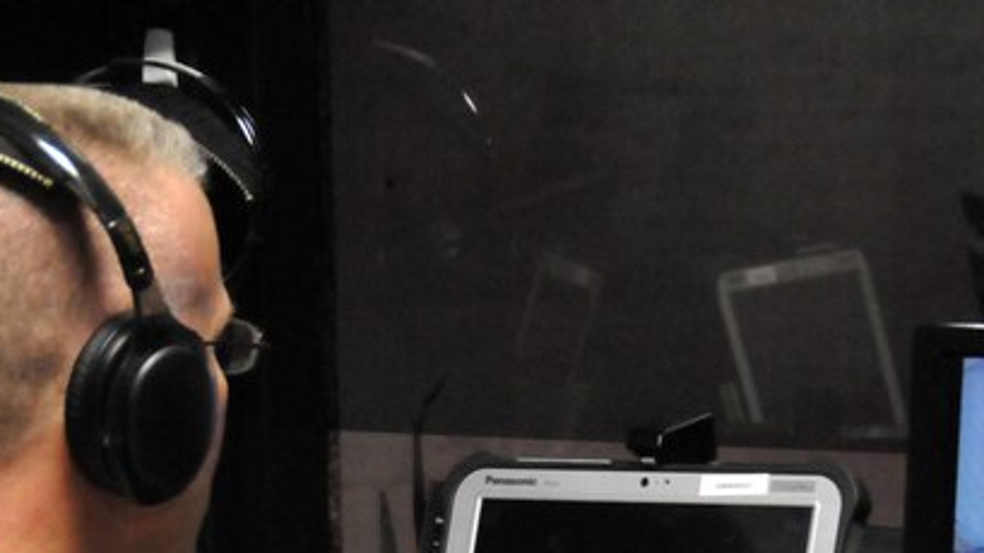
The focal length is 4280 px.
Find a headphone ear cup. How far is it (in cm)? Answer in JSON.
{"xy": [140, 407], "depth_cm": 194.6}
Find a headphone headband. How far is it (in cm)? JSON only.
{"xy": [128, 354], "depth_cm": 194.9}
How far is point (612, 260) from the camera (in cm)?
285.6
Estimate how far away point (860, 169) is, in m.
2.76
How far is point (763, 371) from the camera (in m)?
2.81
